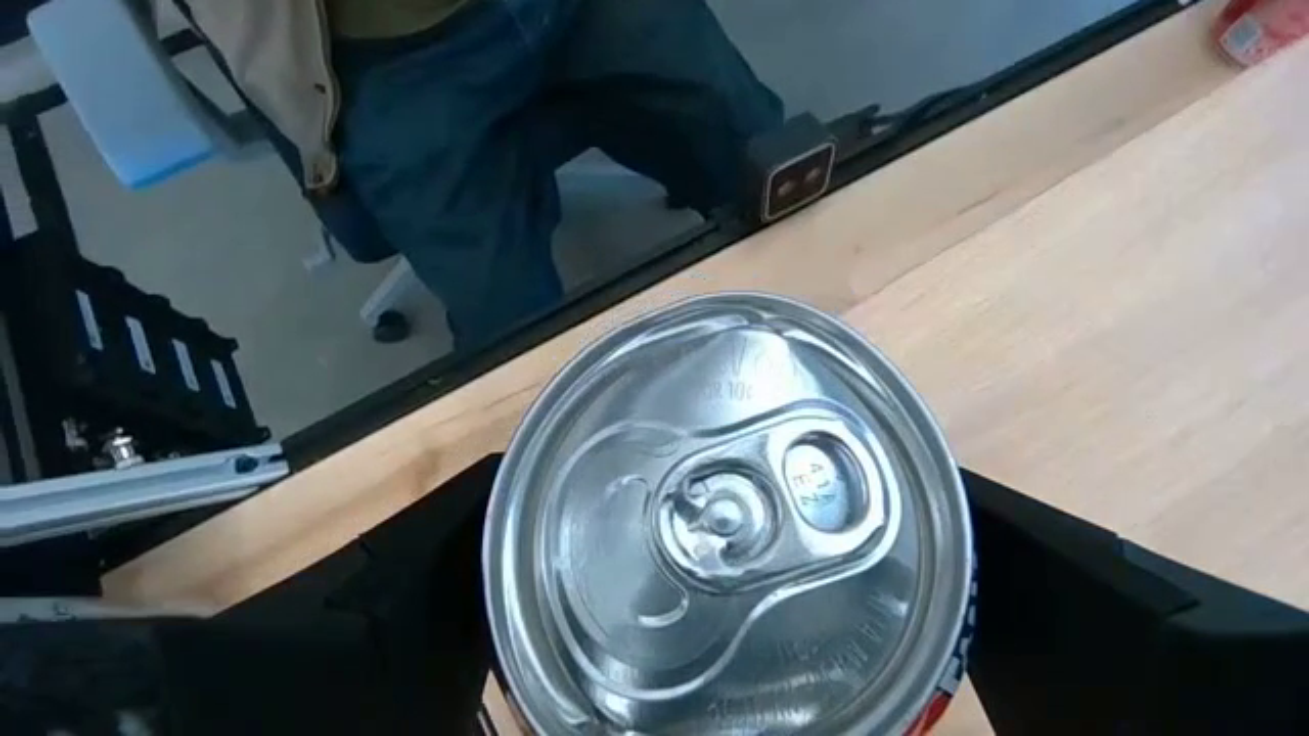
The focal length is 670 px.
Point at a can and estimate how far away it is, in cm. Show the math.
Position in the image: (729, 538)
Edges: (487, 514), (966, 514)
Size in the image = 966 - 487 = 479 px
Real size ≈ 5.2 cm
Depth = focal length * real size / size in the image = 670 * 5.2 / 479 = 7.3 cm
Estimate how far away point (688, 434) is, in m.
0.07
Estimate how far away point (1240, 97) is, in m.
0.24
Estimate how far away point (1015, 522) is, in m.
0.08
